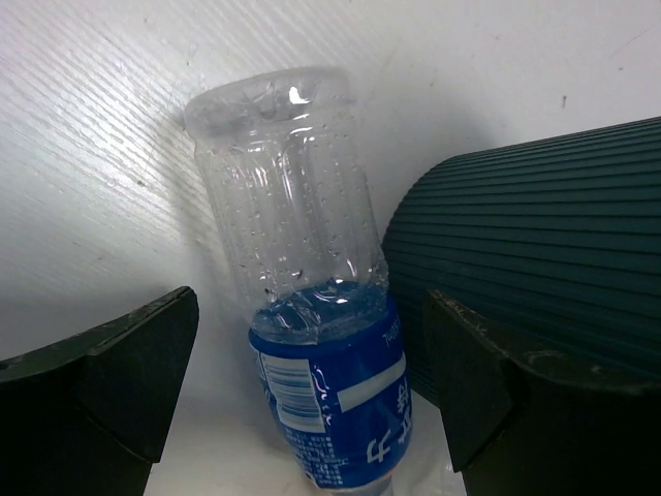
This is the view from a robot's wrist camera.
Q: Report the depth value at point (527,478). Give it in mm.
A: 75 millimetres.
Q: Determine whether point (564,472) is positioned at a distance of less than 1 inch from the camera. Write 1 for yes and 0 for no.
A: 0
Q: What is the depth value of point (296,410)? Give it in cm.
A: 15.7 centimetres.
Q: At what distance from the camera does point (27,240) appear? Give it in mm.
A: 144 millimetres.
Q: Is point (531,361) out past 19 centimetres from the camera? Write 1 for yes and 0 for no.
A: 0
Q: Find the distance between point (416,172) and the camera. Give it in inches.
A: 9.3 inches.
